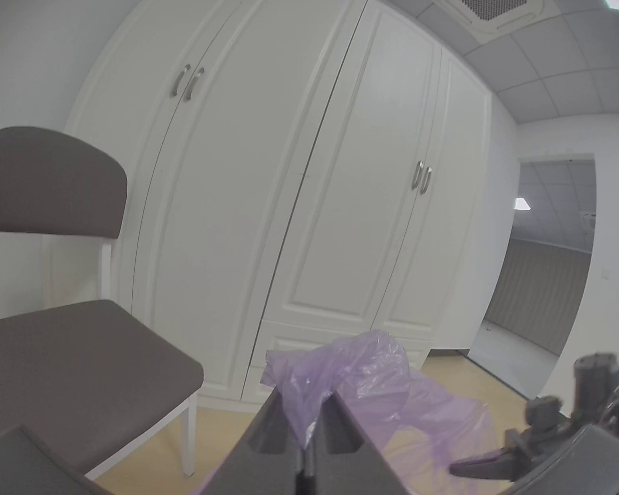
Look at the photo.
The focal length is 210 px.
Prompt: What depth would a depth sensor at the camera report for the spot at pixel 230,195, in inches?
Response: Approximately 20.7 in.

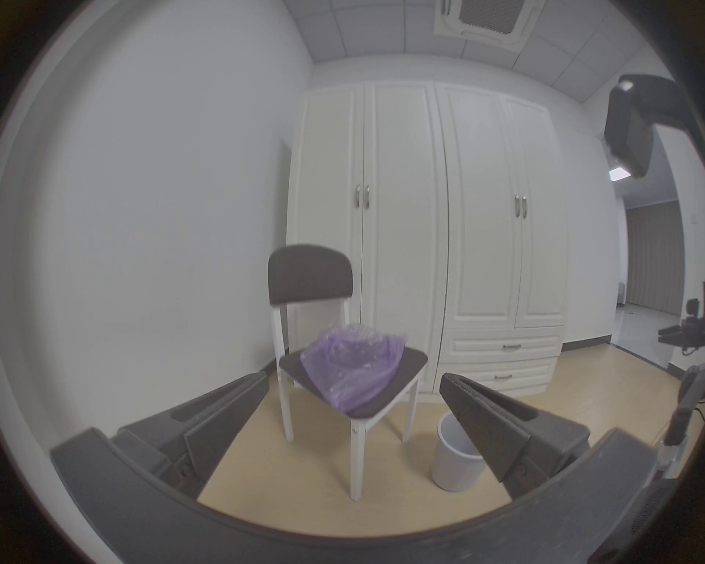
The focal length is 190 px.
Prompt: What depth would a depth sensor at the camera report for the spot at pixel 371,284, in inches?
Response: Approximately 35.0 in.

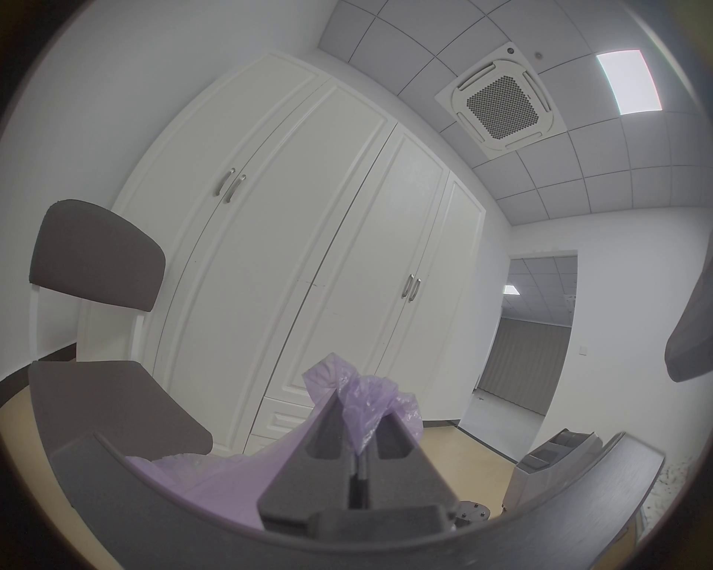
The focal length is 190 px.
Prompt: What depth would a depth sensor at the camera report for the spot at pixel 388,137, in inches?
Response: Approximately 30.0 in.

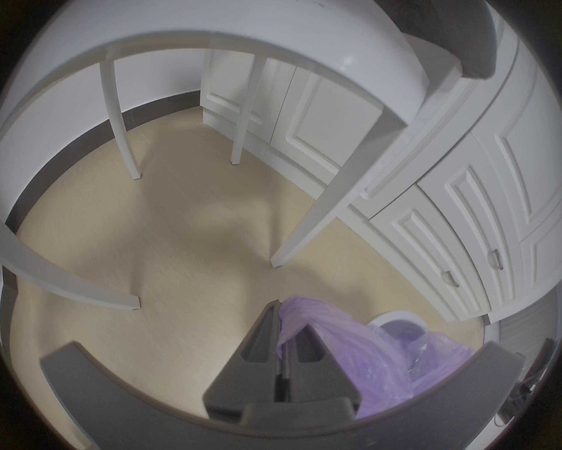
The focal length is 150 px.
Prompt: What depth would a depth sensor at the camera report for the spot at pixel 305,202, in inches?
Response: Approximately 19.8 in.

